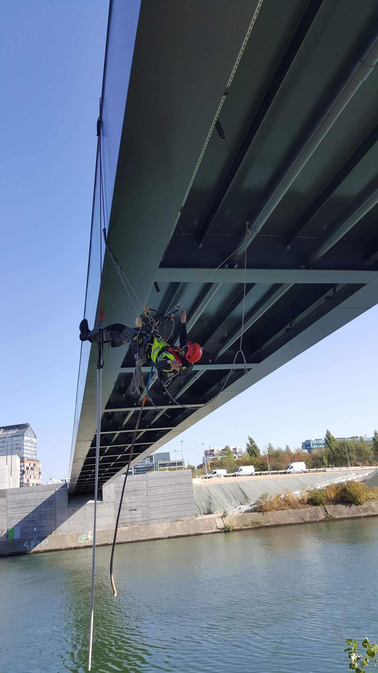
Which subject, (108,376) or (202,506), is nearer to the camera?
(108,376)

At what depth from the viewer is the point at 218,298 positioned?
27.0 ft

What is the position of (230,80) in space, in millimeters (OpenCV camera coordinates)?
(285, -1767, 3117)

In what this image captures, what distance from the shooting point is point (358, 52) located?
3.79 metres

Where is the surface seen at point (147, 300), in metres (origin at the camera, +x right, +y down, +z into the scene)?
(-0.65, -0.56, 7.04)

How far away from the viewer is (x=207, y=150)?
4.91 m

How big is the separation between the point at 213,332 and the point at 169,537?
28.7 meters

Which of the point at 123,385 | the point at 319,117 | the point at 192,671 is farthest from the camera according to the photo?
the point at 123,385

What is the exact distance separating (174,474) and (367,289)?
33200 millimetres

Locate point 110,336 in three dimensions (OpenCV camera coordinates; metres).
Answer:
(-0.93, 0.00, 5.32)

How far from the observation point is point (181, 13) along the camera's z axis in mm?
2631

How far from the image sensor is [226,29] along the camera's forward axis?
2760 millimetres

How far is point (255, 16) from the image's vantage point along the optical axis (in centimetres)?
271

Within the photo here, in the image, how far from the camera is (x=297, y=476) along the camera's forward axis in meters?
52.1

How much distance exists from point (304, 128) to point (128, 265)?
2.40 meters

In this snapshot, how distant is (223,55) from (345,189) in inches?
134

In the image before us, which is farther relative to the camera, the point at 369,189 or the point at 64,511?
the point at 64,511

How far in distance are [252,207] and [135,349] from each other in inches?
97.2

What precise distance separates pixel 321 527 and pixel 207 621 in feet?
70.6

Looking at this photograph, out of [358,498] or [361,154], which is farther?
[358,498]

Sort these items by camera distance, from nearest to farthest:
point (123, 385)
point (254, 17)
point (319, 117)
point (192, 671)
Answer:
point (254, 17) < point (319, 117) < point (192, 671) < point (123, 385)

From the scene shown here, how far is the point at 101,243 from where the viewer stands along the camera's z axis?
500 cm

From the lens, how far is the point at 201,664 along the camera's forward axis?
8742 millimetres
